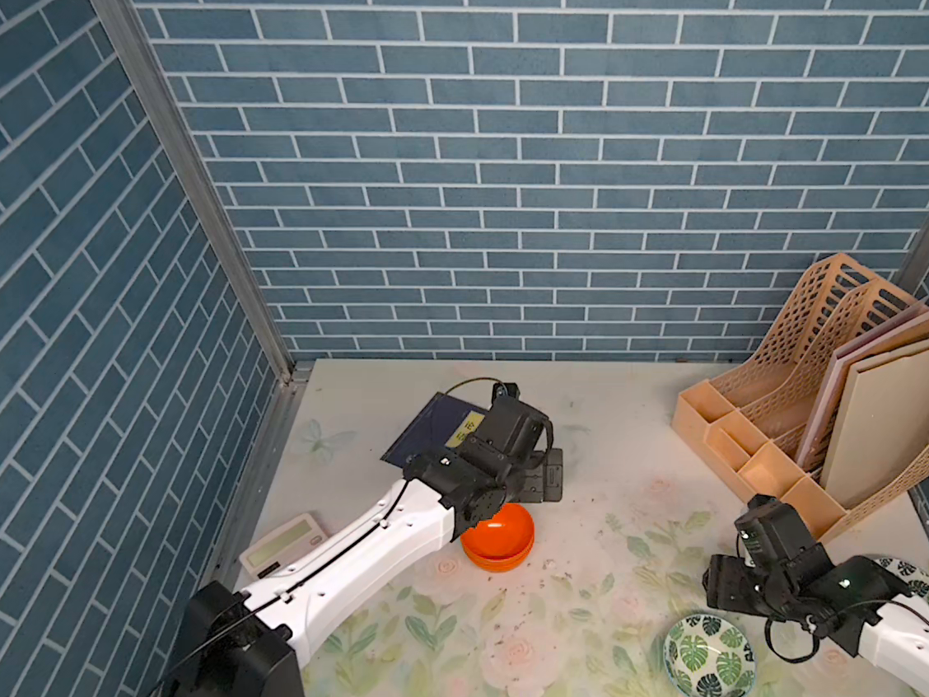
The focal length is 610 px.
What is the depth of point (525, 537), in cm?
91.1
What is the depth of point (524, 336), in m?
1.22
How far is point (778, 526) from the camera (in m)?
0.63
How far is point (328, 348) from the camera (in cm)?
124.6
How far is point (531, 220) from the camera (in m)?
1.02
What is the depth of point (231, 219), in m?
1.02
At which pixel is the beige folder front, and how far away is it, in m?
(896, 402), 1.037 m
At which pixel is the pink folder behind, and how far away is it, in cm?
(814, 445), 93.9 cm
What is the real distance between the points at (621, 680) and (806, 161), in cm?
82.9
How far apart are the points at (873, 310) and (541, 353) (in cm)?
61.3
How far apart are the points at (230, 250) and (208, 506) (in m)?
0.43
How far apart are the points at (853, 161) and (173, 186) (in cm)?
104.2
